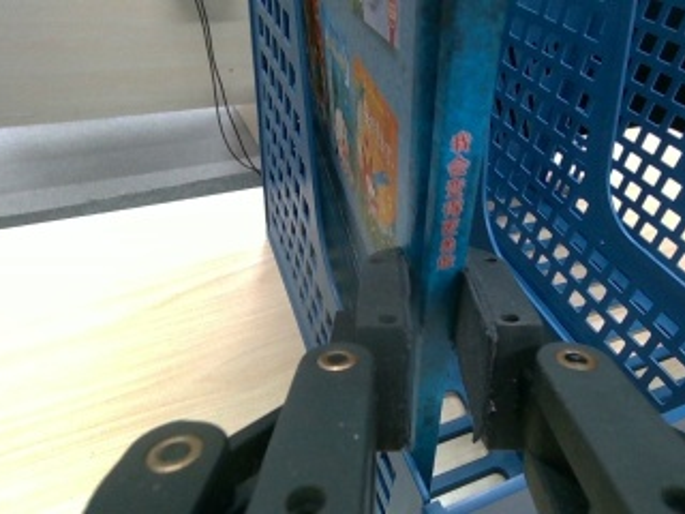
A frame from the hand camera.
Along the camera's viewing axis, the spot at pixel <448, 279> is 3.7 inches out.
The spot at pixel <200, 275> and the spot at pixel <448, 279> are 10.3 inches apart.
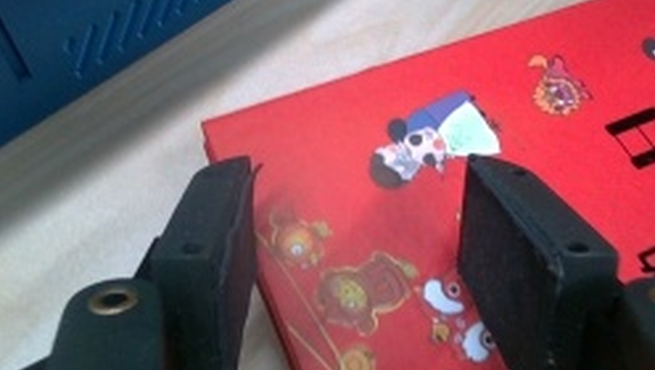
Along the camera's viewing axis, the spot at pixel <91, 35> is 5.4 inches out.
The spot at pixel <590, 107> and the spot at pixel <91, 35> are 4.6 inches apart.
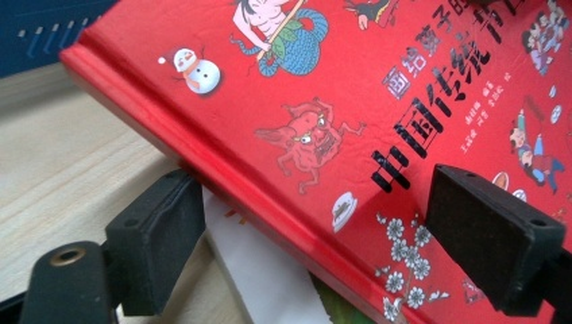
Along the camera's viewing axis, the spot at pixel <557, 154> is 6.3 inches out.
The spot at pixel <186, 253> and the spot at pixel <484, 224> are 3.1 inches apart.
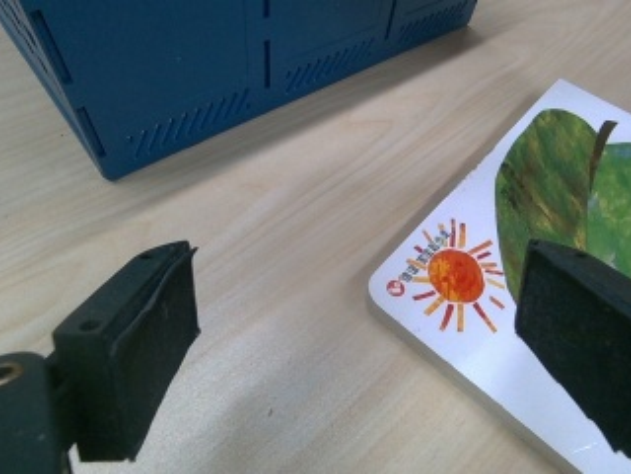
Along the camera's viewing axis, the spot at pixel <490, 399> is 5.8 inches out.
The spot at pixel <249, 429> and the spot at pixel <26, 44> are 7.3 inches apart.
